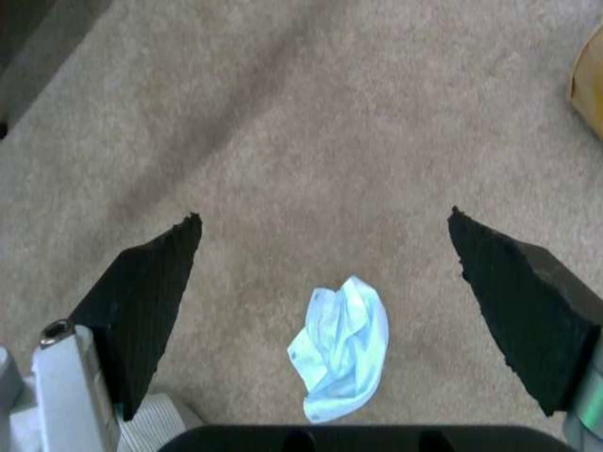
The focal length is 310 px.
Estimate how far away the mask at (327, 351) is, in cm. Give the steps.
Real span ≈ 11.3 cm
Endpoints: (291, 362), (389, 335)
Span in pixels = sqrt((389 - 291)^2 + (362 - 335)^2) = 102 px
Depth = focal length * real span / span in pixels = 310 * 11.3 / 102 = 34.3 cm
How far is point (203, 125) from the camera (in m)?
0.452
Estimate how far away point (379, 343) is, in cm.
29.8
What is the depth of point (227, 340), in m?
0.392
